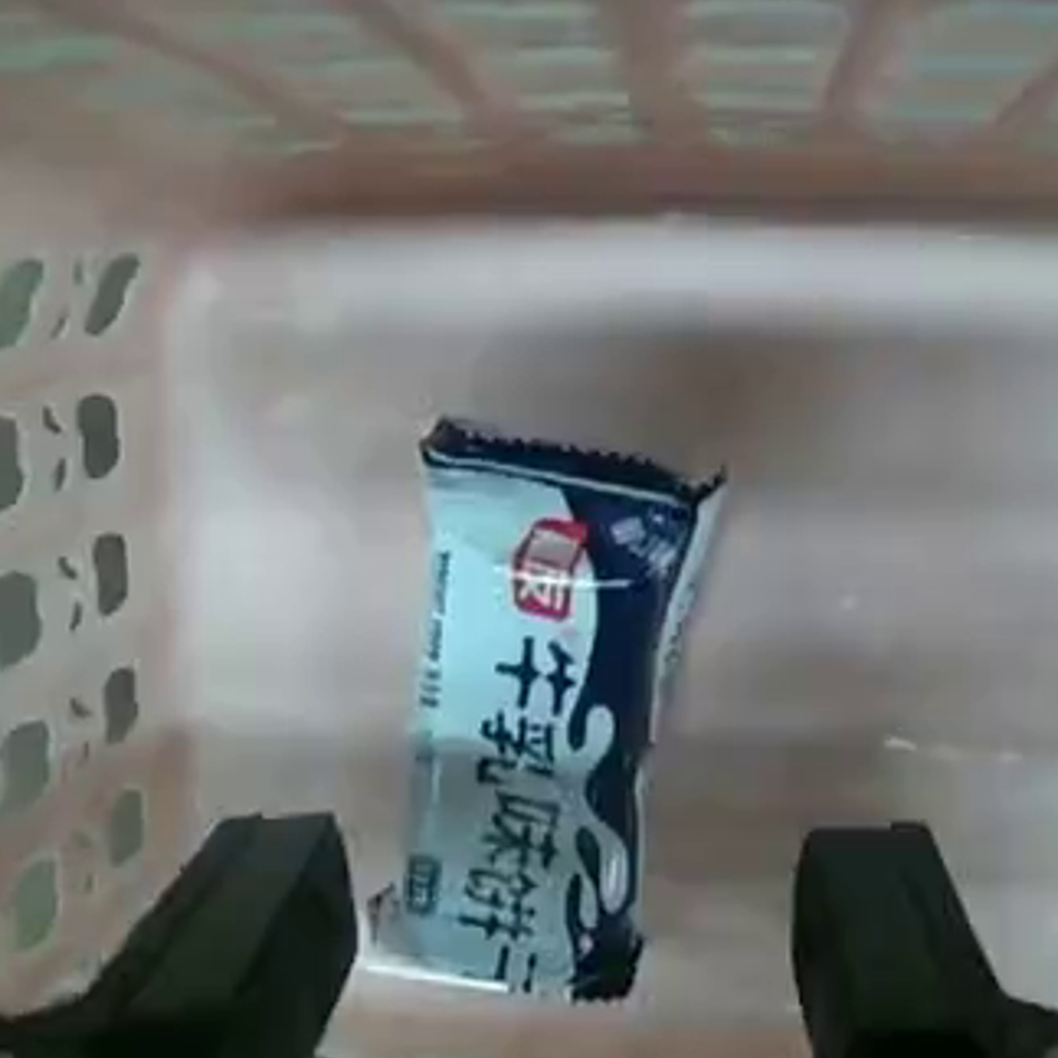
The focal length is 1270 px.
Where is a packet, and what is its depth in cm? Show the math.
Pixel: (548, 715)
Endpoints: (481, 979), (573, 450)
Size in pixels = √((573 − 481)² + (979 − 450)²) = 537 px
Actual size ≈ 8.8 cm
Depth = focal length × actual size ÷ size in pixels = 1270 × 8.8 ÷ 537 = 20.8 cm
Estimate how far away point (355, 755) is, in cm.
22.4
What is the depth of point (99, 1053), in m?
0.098
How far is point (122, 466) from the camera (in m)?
0.201
